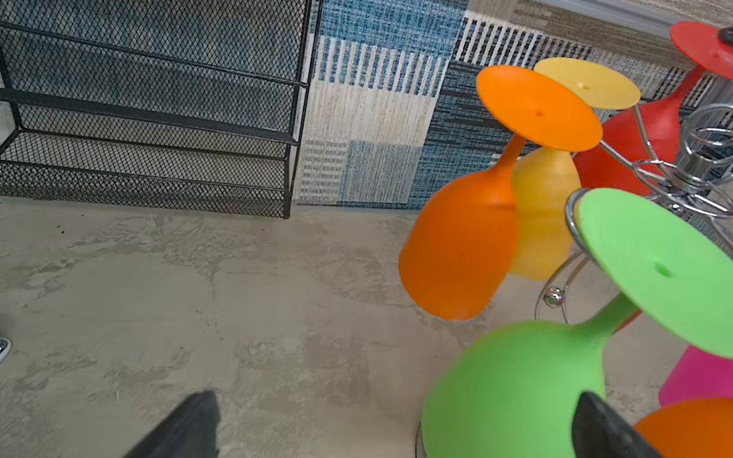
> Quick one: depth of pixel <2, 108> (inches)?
19.7 inches
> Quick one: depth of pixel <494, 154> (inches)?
28.5 inches
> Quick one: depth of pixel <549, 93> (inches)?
9.2 inches
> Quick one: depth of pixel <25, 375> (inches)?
15.9 inches
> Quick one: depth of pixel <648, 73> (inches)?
26.7 inches
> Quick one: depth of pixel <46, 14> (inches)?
18.1 inches
